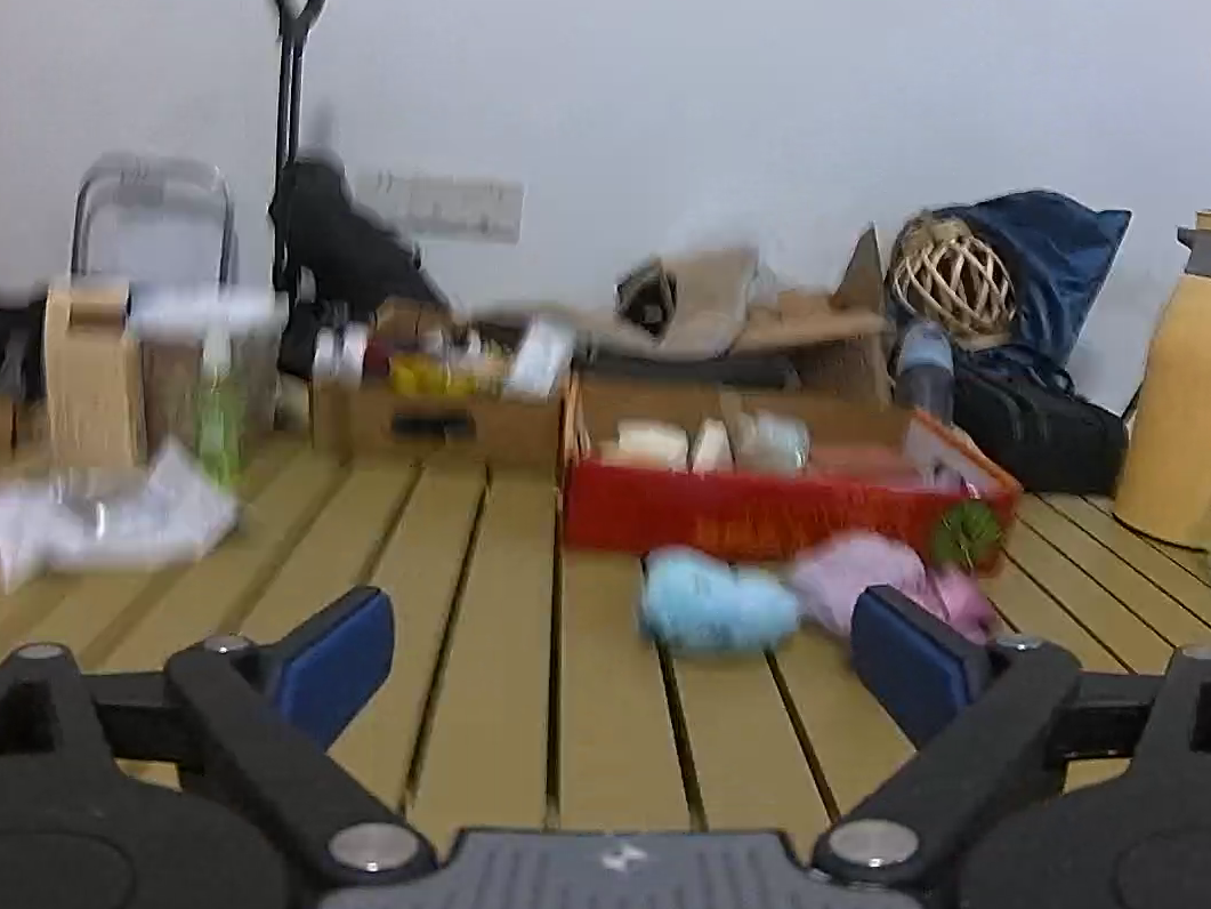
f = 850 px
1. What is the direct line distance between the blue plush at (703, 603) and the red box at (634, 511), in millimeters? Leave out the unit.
124
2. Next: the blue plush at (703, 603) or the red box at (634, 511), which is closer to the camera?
blue plush
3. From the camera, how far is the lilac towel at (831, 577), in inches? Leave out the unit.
19.3
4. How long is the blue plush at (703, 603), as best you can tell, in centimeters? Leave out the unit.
8.7
